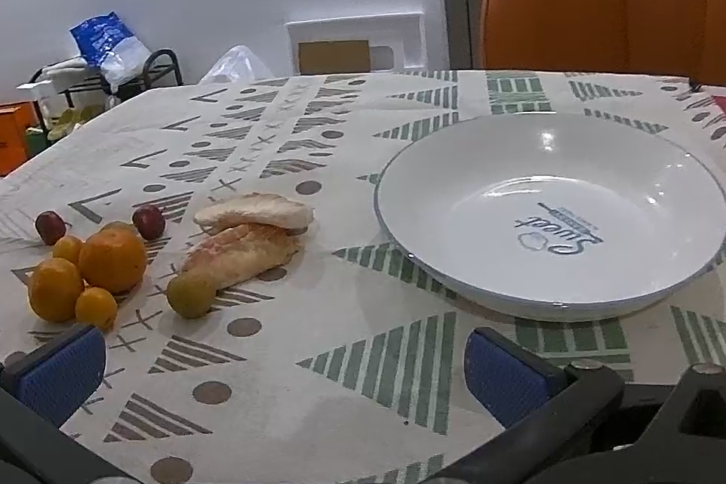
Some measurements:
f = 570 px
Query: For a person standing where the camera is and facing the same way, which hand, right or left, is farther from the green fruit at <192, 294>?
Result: Right.
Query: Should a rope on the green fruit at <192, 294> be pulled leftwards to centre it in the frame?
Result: No.
